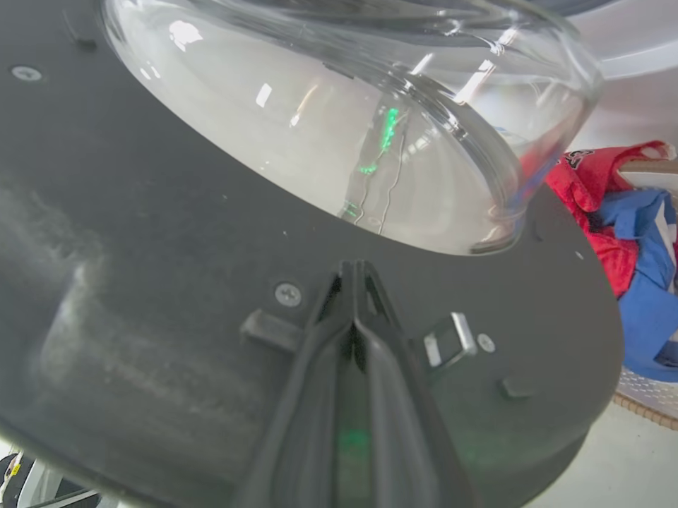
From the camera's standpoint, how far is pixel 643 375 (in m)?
0.380

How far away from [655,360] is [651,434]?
0.113m

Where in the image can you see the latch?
(447, 341)

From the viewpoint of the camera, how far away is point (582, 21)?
0.979ft

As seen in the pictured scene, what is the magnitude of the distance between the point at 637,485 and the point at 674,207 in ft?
1.124

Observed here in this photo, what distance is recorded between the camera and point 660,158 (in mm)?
379

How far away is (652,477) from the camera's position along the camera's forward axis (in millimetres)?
395

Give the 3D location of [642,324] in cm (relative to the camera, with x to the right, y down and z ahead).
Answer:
(33.8, 7.9, 37.3)

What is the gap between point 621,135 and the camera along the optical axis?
1.377 ft

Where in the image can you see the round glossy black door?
(109, 248)

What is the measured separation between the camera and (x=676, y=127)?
1.187ft

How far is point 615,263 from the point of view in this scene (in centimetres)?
40.8

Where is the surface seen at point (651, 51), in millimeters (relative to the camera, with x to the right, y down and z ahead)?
(278, -181, 289)

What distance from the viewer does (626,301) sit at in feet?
1.293
